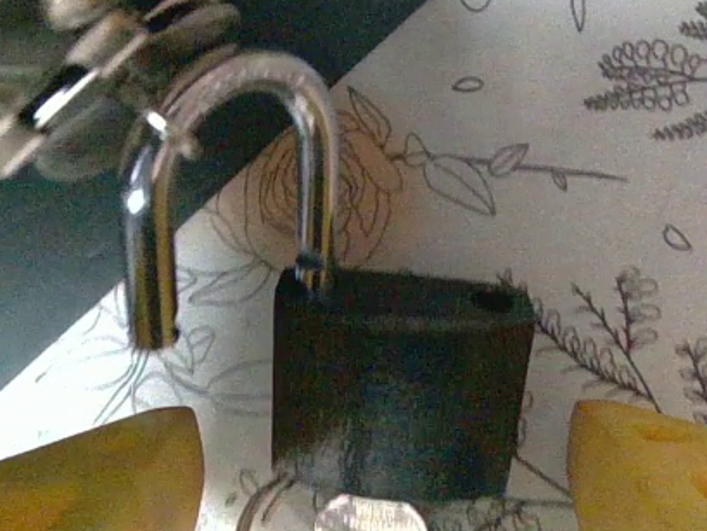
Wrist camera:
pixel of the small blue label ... Not in the image
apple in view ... N
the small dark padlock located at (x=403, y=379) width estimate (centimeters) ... 3
